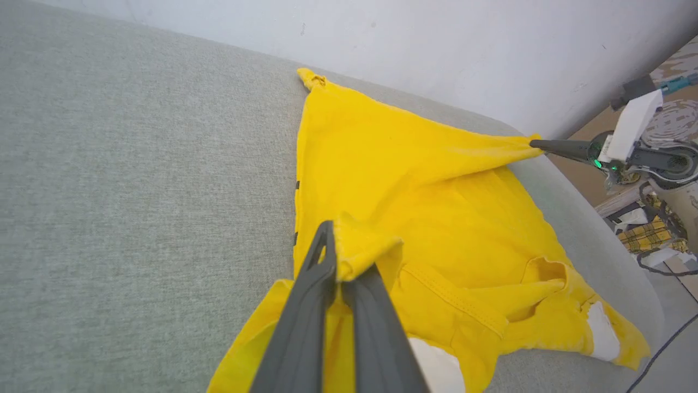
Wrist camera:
(1) Say whether the pale wall located at <436, 43> sits closer to the lens than the garment located at <354, 251> does. Yes or no?
Solution: No
(2) Say whether the checked cloth located at <649, 234> sits closer to the lens than the surface at <292, 202> does. Yes or no?
Solution: No
(3) Say whether the surface at <62, 75> sits closer to the lens than the surface at <128, 328> does. Yes or no?
Solution: No
(4) Say whether the surface at <292, 131> sits closer to the lens than the surface at <623, 209> does. Yes or no?
Solution: Yes
(5) Say whether the surface at <522, 238> sits closer to the lens than the surface at <163, 217> does. Yes or no?
Solution: No
(6) what's the real distance the pale wall located at <436, 43> to the garment located at <354, 251>
Solution: 62.8 centimetres
(7) Say how far the surface at <62, 75> is from the checked cloth located at <649, 234>.
Solution: 157.1 centimetres
